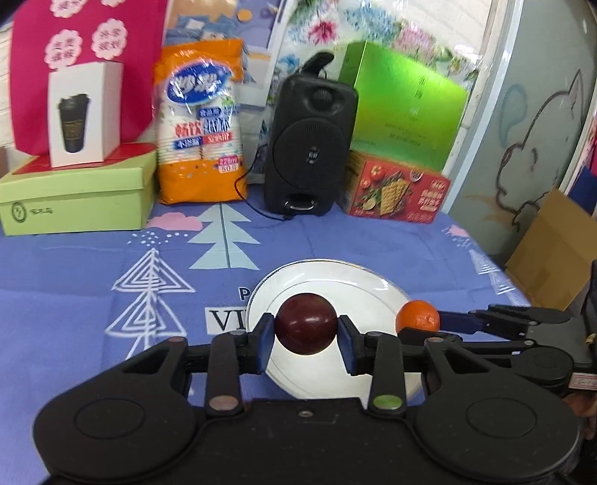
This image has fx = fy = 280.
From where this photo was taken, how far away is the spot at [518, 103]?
22 inches
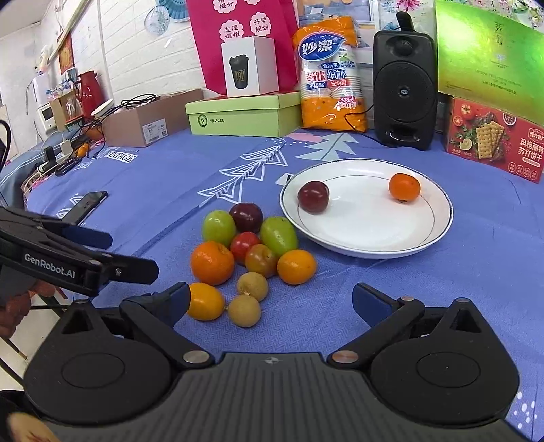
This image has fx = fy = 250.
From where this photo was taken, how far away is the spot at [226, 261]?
8 inches
